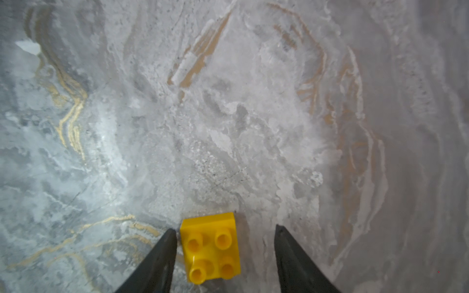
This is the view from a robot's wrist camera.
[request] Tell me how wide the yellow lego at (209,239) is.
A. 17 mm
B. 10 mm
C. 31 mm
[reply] C. 31 mm
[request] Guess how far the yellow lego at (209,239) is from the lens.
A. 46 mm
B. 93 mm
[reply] B. 93 mm
